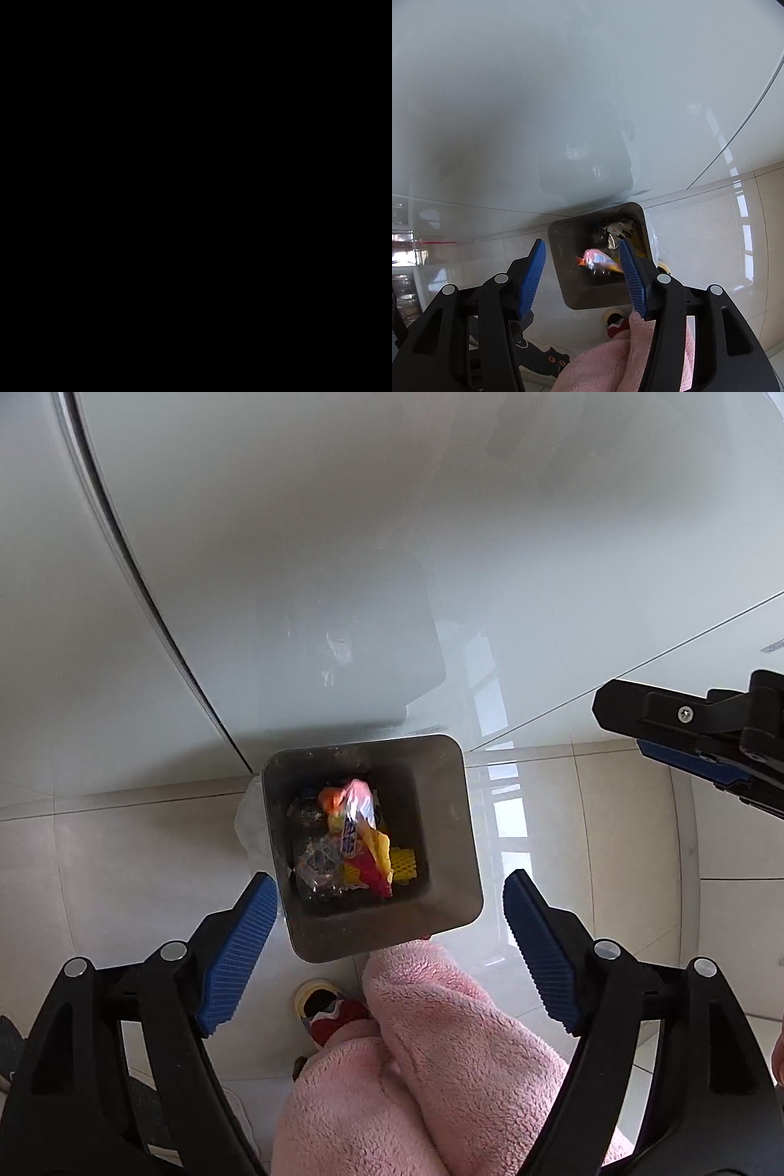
The distance between the lens and the bin at pixel (x=575, y=271) is 42.6 cm.
From the lens, point (x=425, y=254) is about 96.1 cm away.
Measured point to point, point (x=425, y=254) and the bin at pixel (x=575, y=271) are 134.6 cm apart.
